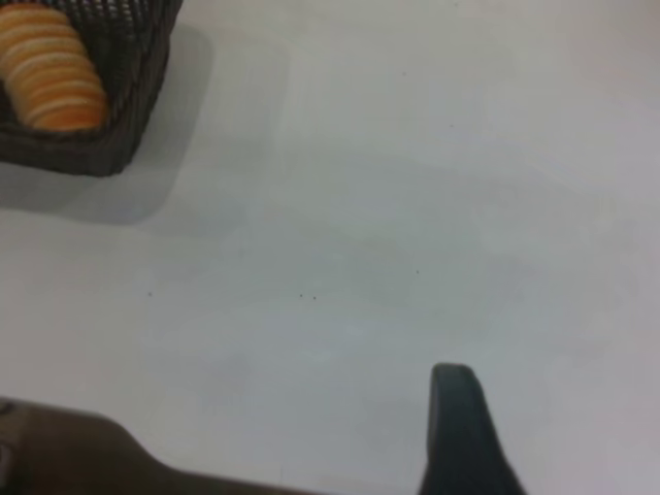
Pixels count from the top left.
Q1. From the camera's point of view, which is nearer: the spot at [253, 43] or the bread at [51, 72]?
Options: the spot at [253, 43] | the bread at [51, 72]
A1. the bread at [51, 72]

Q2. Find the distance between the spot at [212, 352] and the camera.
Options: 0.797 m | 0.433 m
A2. 0.433 m

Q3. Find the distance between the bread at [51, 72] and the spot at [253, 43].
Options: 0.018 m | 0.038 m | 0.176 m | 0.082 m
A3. 0.176 m

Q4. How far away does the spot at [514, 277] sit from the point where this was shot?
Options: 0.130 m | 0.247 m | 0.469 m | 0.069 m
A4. 0.469 m

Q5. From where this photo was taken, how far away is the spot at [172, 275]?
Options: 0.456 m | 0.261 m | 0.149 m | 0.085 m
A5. 0.456 m

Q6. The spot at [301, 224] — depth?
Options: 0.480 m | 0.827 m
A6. 0.480 m

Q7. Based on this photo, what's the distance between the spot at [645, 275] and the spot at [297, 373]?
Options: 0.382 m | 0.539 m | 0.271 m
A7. 0.271 m

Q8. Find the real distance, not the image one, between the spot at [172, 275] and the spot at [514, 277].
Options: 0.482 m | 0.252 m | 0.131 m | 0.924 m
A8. 0.252 m

